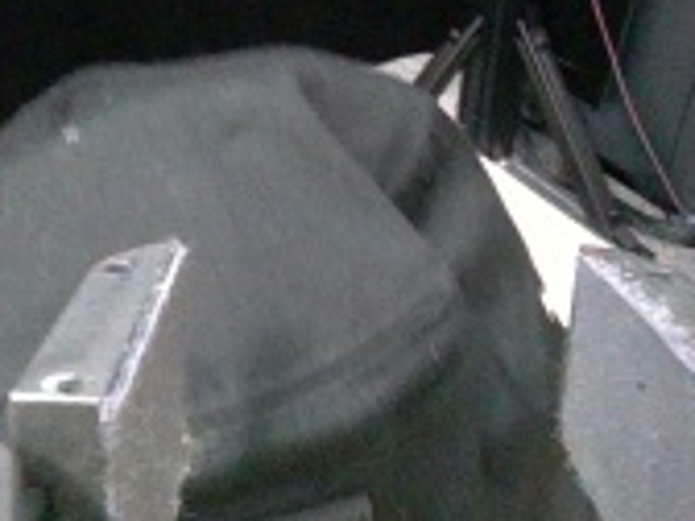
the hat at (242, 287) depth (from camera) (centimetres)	17
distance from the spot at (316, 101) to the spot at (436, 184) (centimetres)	5
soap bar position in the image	not found
